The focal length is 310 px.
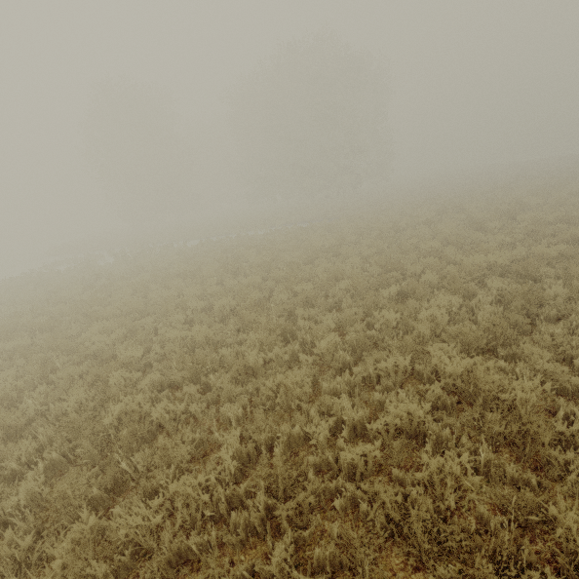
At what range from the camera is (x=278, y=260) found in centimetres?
1312

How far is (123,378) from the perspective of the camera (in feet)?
21.4

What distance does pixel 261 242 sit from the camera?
1914 cm

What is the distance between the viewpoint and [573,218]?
1131cm

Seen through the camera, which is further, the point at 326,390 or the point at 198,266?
the point at 198,266

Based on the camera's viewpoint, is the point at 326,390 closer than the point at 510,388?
No

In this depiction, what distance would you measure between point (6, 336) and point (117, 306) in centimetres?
318

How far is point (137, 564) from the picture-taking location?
337cm

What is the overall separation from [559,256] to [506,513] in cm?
834

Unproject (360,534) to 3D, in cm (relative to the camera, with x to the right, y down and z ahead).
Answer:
(64, 222, 281)

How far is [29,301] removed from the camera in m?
14.0

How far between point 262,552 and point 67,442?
372 centimetres

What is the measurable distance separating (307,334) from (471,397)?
3.21 m

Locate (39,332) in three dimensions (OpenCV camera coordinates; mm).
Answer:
(-8153, 1411, 10369)

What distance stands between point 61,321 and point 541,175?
34.6 meters

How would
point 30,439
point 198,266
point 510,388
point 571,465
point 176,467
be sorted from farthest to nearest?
point 198,266, point 30,439, point 176,467, point 510,388, point 571,465

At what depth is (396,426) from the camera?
13.2ft

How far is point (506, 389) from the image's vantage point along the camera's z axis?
4286 mm

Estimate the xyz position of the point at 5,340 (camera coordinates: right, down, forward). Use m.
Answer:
(-8.28, 1.49, 9.29)

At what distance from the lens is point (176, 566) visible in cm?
328

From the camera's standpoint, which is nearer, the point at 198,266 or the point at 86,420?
the point at 86,420

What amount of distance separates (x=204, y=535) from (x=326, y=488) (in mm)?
1455

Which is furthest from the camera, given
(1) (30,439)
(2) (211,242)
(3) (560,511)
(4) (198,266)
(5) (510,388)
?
(2) (211,242)
